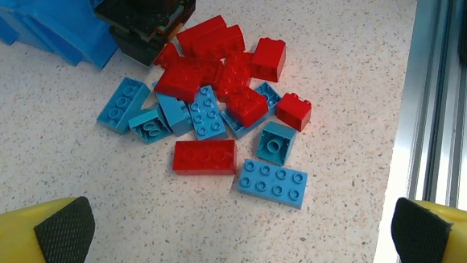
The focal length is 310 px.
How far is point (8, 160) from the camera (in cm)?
38.1
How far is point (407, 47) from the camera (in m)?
0.38
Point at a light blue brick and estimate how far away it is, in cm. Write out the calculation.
Location: (278, 137)
Opposite edges: (260, 137), (290, 148)
Span in the image = √((290 − 260)² + (148 − 137)²) = 32 px
Real span ≈ 3.4 cm
Depth = focal length × real span / span in the image = 310 × 3.4 / 32 = 32.9 cm
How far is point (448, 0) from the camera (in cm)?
41.0
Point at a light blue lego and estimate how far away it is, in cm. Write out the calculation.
Location: (279, 185)
Opposite edges: (240, 175), (305, 191)
Span in the image = √((305 − 240)² + (191 − 175)²) = 67 px
Real span ≈ 6.4 cm
Depth = focal length × real span / span in the image = 310 × 6.4 / 67 = 29.6 cm
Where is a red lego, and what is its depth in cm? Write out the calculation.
Location: (209, 156)
Opposite edges: (174, 157), (236, 157)
Span in the image = 236 − 174 = 62 px
Real span ≈ 6.5 cm
Depth = focal length × real span / span in the image = 310 × 6.5 / 62 = 32.5 cm
